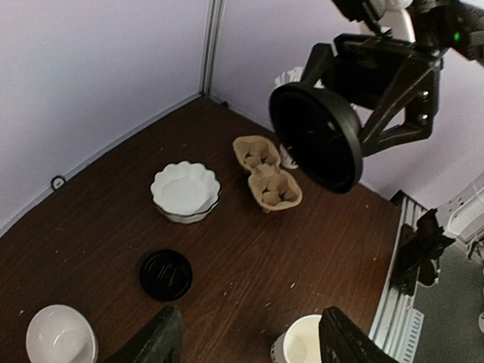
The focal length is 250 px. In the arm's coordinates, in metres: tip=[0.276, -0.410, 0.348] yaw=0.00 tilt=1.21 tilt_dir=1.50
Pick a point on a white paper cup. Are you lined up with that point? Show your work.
White paper cup: pixel (298, 345)
Spot straight below the gripper: below the picture
Offset right in the picture ≈ 0.144 m
Offset up in the picture ≈ 0.042 m
Picture right, in the arm's axes = (cos(yaw), sin(yaw)) = (cos(0.00), sin(0.00)) = (1.000, 0.000)
Picture up, in the arm's axes = (-sin(yaw), cos(yaw)) = (0.000, 1.000)
Move = offset right × picture right + offset up × picture up = 0.144 × (1.000, 0.000) + 0.042 × (0.000, 1.000) = (0.144, 0.042) m
Goal = tip + move = (0.276, -0.410) + (0.144, 0.042) = (0.420, -0.368) m
Distance to move = √(0.144² + 0.042²) = 0.150 m
Lined up (within 0.02 m)? 0.150 ≥ 0.02, so no
